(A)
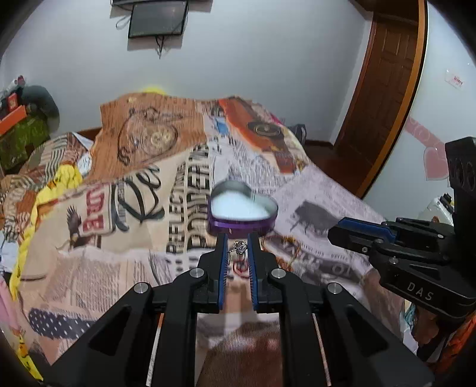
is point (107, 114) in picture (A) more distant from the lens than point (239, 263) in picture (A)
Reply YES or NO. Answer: YES
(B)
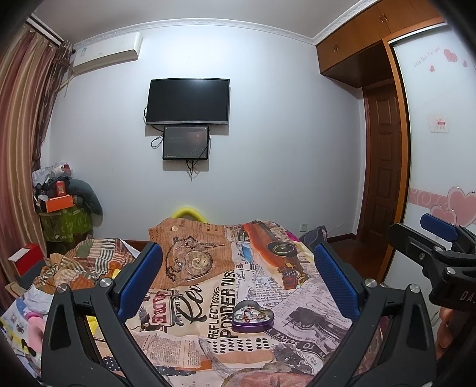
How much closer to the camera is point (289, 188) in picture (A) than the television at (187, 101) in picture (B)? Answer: 1.044 m
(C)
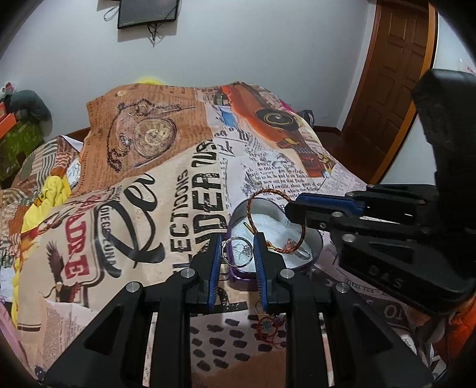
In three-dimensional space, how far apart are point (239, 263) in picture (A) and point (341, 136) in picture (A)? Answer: 2.271 m
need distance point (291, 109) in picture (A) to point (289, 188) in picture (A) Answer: 1.620 m
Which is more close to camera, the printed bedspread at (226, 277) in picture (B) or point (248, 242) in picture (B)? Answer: The printed bedspread at (226, 277) in picture (B)
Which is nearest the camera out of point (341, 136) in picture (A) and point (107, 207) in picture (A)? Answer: Point (107, 207) in picture (A)
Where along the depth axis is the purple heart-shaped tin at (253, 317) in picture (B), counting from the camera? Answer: 0.354 m
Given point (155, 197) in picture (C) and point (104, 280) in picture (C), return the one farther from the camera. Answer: Point (155, 197) in picture (C)
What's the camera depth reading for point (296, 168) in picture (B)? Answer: 1.774 m
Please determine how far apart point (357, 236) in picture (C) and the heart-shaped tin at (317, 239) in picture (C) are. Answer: 0.099 m
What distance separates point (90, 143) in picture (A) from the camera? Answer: 0.656 m
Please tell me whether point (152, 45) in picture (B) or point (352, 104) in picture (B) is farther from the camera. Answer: Point (352, 104) in picture (B)
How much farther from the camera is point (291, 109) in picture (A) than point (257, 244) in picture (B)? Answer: 0.743 m
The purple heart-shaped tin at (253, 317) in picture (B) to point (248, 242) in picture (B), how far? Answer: 0.606 m
